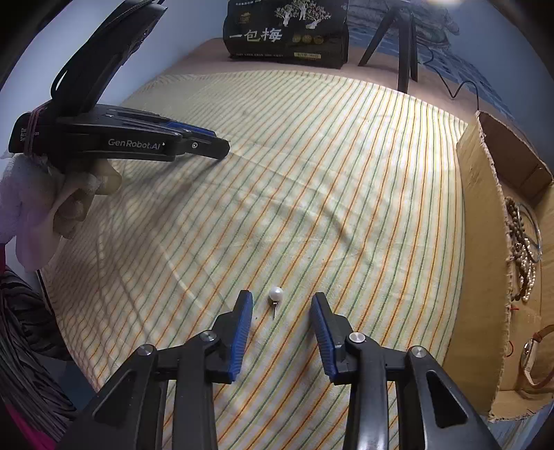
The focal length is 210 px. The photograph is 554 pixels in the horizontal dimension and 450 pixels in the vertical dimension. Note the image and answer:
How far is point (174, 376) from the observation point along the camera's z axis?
6.1 cm

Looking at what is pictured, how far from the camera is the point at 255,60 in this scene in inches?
11.76

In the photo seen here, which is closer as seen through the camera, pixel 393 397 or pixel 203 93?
pixel 393 397

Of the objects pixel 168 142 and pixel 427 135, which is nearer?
pixel 168 142

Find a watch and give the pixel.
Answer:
[535,360]

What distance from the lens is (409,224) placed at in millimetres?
138

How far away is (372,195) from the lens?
15.0cm

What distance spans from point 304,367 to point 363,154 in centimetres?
17.3

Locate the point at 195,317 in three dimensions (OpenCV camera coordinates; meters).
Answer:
(-0.056, 0.052, 0.129)

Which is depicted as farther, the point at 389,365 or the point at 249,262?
the point at 249,262

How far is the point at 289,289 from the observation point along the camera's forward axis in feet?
0.43

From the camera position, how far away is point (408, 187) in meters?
0.15

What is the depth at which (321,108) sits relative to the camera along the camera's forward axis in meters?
0.20

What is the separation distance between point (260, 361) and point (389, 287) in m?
0.09

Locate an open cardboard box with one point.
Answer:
(480, 242)

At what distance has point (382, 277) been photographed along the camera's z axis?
0.13m

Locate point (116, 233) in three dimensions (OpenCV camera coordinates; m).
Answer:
(-0.160, -0.007, 0.166)

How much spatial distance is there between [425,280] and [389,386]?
0.247 feet

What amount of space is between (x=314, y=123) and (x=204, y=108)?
0.15m
